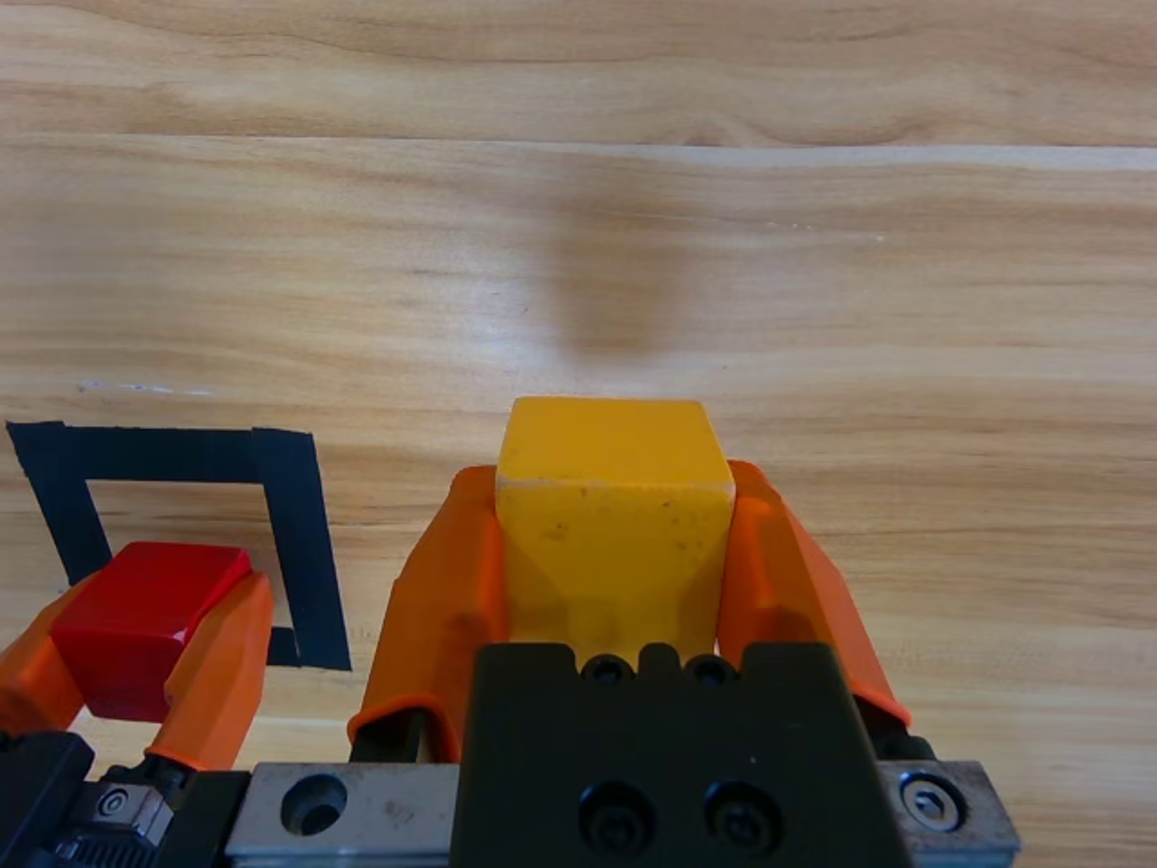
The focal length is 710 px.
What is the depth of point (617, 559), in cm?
12.3
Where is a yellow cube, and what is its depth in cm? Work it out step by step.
Position in the image: (617, 489)
Opposite edges: (503, 531), (727, 531)
Span in pixels = 727 - 503 = 224 px
Real span: about 3.8 cm
Depth = focal length * real span / span in pixels = 710 * 3.8 / 224 = 12.0 cm
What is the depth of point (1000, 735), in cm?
27.6
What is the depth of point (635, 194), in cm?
18.9
